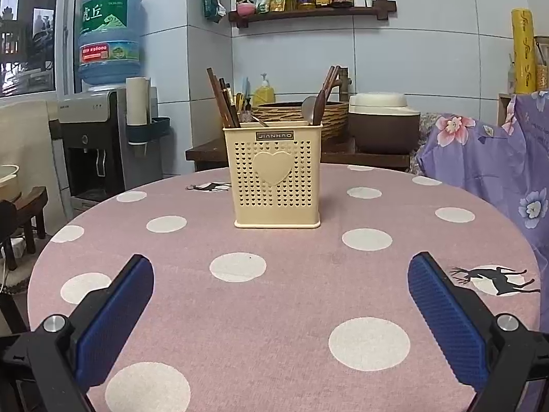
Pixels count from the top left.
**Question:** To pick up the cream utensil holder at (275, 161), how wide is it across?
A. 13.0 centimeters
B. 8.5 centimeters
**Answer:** A.

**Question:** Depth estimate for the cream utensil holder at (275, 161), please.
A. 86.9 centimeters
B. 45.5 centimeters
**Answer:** B.

